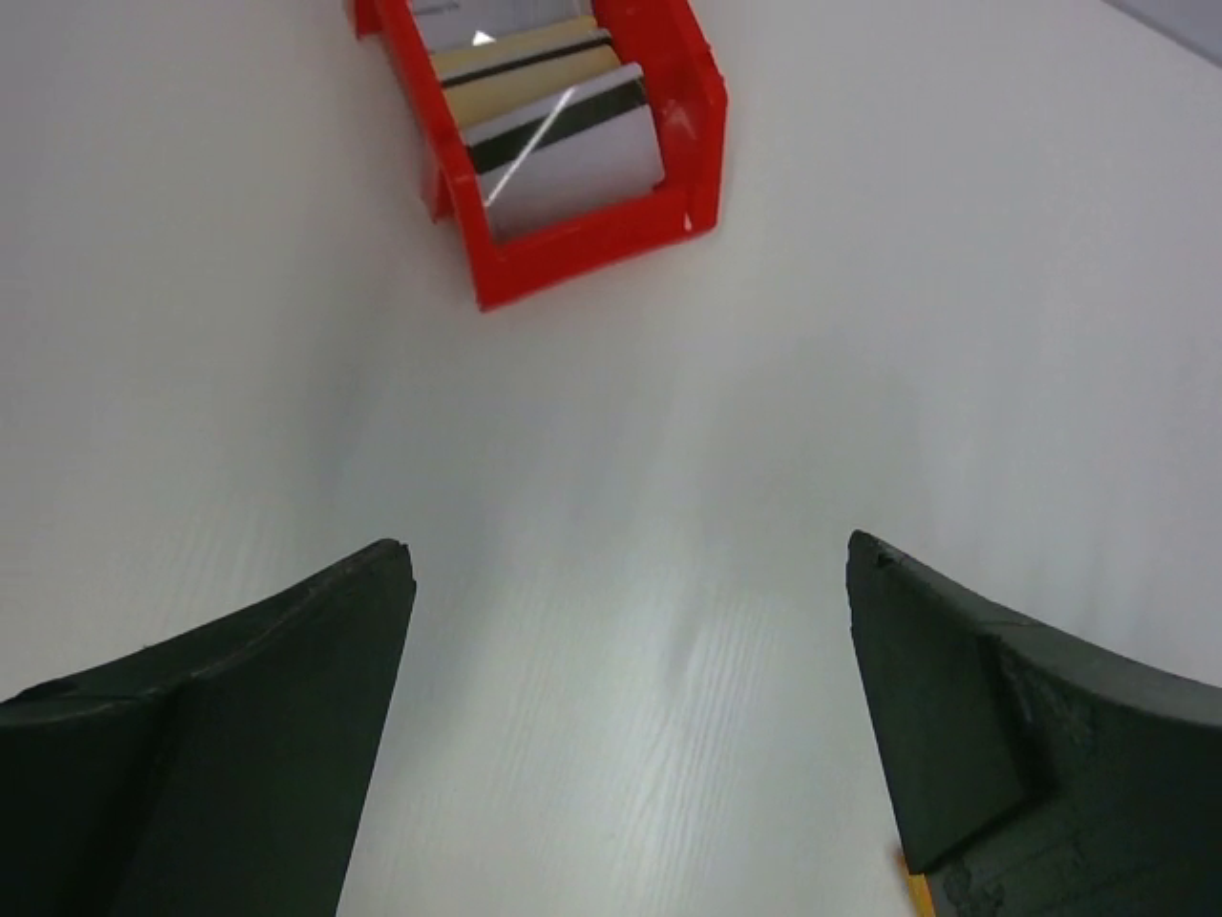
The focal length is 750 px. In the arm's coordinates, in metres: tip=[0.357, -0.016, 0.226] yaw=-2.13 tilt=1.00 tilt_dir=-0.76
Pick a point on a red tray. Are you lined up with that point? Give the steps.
Red tray: pixel (655, 33)
Spot straight below the gripper: (502, 542)
Error right in the picture: about 0.054 m
Error up in the picture: about 0.215 m
Picture right, in the arm's axes = (cos(yaw), sin(yaw)) = (cos(-2.13), sin(-2.13)) = (-0.531, -0.848)
Picture up, in the arm's axes = (-sin(yaw), cos(yaw)) = (0.848, -0.531)
Move = error right * picture right + error up * picture up = 0.054 * (-0.531, -0.848) + 0.215 * (0.848, -0.531) = (0.154, -0.160) m
Goal = tip + move = (0.357, -0.016) + (0.154, -0.160) = (0.511, -0.176) m
Length of the move = sqrt(0.154^2 + (-0.160)^2) = 0.222 m
Lined up (within 0.02 m)? 0.222 >= 0.02, so no
